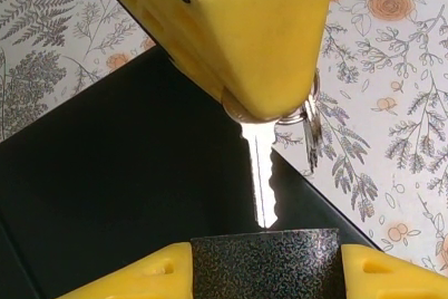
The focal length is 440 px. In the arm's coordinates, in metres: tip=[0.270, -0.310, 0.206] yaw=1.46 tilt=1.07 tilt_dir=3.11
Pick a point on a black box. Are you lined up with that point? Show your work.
Black box: at (90, 175)
Going straight down, the gripper lands at: (269, 267)
Gap right in the image ~ -0.052 m
Gap up in the image ~ 0.029 m
Image right, in the arm's axes = (cos(yaw), sin(yaw)) = (cos(1.46), sin(1.46)) = (0.111, 0.994)
Image up, in the arm's axes = (-sin(yaw), cos(yaw)) = (-0.994, 0.111)
Move = gap right * image right + gap up * image up = -0.052 * (0.111, 0.994) + 0.029 * (-0.994, 0.111) = (-0.035, -0.048) m
New position = tip + move = (0.270, -0.310) + (-0.035, -0.048) = (0.235, -0.358) m
Length of the move = sqrt((-0.035)**2 + (-0.048)**2) = 0.059 m
Lined up (within 0.02 m)? 0.059 >= 0.02, so no
